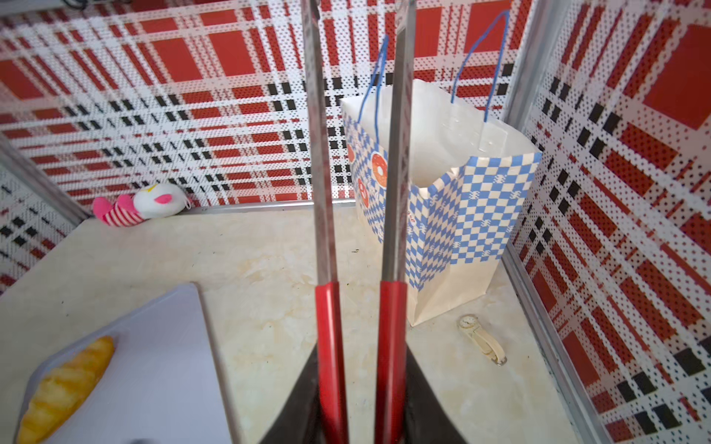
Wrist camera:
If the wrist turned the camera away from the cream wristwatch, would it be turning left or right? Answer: Left.
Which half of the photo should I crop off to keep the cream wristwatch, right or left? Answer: Left.
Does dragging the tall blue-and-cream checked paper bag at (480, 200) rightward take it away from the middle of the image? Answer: Yes.
